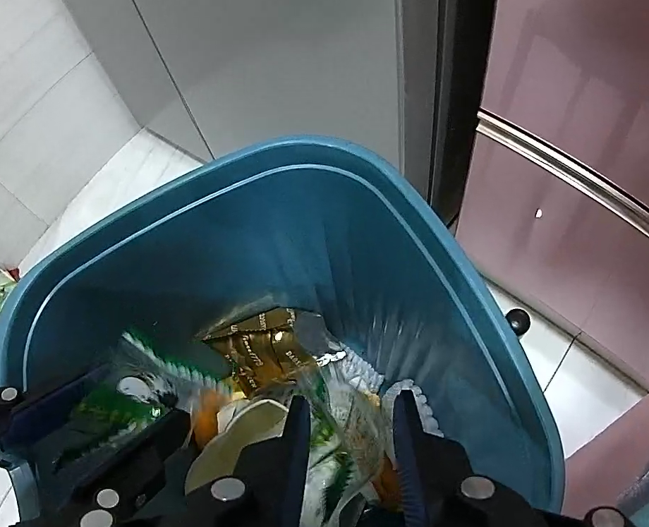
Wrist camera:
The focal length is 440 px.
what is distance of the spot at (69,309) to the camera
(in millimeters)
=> 181
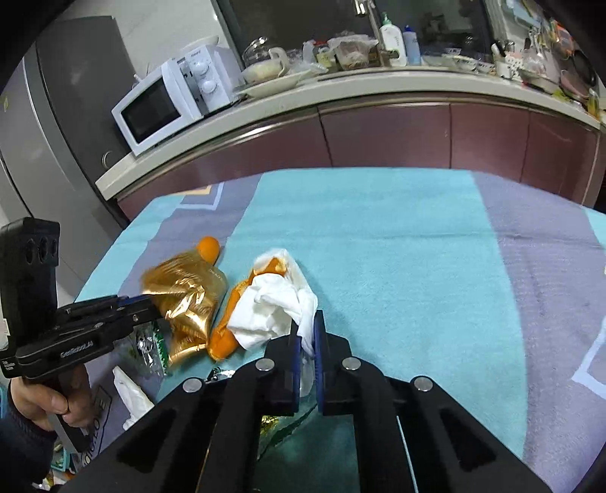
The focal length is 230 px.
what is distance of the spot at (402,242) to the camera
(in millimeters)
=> 162
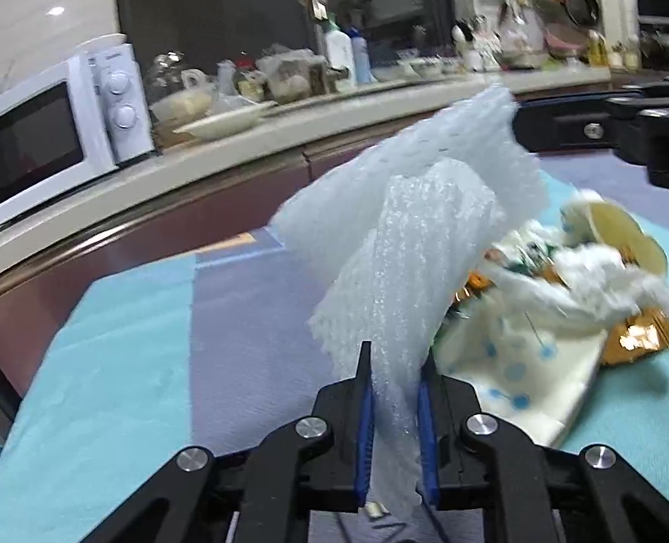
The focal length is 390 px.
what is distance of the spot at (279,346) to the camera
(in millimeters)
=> 213
